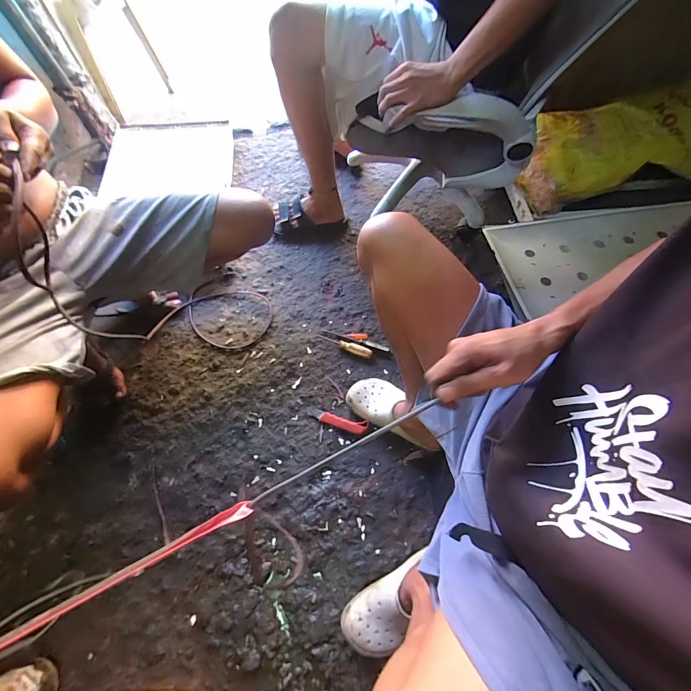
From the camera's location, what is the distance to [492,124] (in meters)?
0.674

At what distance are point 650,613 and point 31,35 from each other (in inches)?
67.77

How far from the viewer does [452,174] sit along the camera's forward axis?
2.815ft

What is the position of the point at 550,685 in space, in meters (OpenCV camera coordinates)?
(0.202, 0.334, 0.324)

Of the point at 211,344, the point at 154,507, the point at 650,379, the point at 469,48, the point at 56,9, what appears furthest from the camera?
the point at 56,9

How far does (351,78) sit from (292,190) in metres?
0.524

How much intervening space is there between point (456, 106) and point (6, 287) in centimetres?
89.1

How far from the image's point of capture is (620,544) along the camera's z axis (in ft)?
0.716

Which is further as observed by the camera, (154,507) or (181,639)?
(154,507)

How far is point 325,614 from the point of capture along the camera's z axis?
2.182 ft

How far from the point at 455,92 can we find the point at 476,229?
490 mm

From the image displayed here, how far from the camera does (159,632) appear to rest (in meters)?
0.659

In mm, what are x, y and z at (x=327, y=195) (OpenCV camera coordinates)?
(-54, -458, 1004)

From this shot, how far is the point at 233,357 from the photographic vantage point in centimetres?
91.4

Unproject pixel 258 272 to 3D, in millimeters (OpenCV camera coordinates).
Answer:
(-274, -232, 1042)

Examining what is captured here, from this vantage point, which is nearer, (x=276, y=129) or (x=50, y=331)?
(x=50, y=331)

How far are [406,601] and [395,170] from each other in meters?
1.248

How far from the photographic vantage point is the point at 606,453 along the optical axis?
27.0 cm

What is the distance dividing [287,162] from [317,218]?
1.307 feet

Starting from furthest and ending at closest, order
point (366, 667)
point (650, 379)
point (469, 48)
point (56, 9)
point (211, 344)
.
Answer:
point (56, 9)
point (211, 344)
point (366, 667)
point (469, 48)
point (650, 379)

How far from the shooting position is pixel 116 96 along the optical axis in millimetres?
1716

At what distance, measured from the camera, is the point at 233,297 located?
3.296 ft

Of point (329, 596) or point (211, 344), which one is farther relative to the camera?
point (211, 344)
